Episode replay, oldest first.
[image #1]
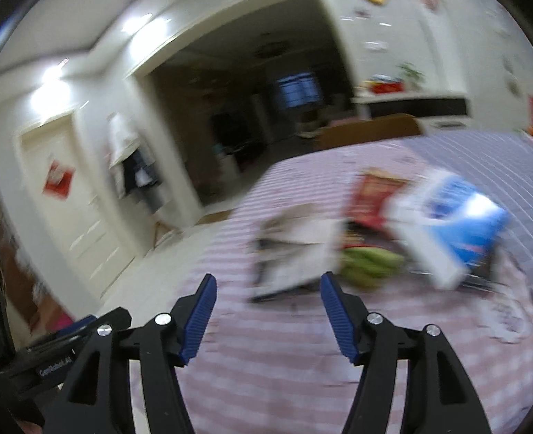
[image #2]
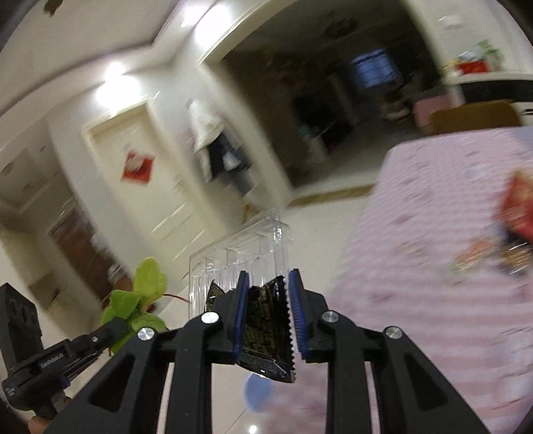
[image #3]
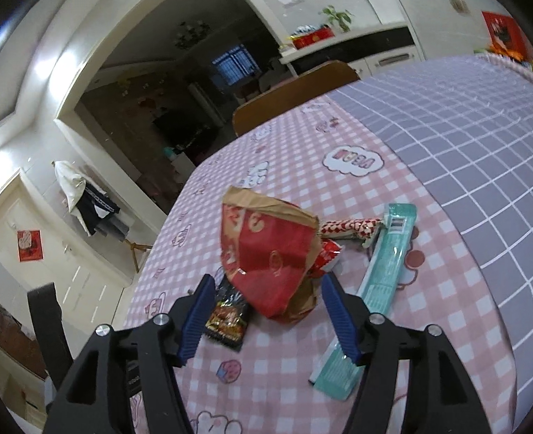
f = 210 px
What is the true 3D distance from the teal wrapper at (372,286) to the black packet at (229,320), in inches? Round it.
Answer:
roughly 5 in
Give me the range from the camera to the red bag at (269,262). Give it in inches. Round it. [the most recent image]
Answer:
It's about 6 in away.
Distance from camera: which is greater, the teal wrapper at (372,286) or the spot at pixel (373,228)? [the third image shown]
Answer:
The spot at pixel (373,228), by depth.
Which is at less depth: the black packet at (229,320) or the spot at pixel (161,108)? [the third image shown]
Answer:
The black packet at (229,320), it seems.
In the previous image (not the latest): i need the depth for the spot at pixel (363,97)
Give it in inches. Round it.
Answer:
172 in or so.
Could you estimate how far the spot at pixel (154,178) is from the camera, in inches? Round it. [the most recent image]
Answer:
It's roughly 100 in from the lens.
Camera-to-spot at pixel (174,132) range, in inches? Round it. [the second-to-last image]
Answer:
Depth: 89 in.
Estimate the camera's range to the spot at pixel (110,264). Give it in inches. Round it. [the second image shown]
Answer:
Roughly 120 in.
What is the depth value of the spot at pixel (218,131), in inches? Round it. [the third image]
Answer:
Depth: 199 in.
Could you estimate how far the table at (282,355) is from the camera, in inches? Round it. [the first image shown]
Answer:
6 in.
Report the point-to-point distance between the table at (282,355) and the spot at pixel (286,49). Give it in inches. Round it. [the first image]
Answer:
Approximately 194 in.
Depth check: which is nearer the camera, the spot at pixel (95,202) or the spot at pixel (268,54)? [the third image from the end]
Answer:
The spot at pixel (95,202), I think.
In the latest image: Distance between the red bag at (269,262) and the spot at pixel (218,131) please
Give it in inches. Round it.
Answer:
Around 217 in.
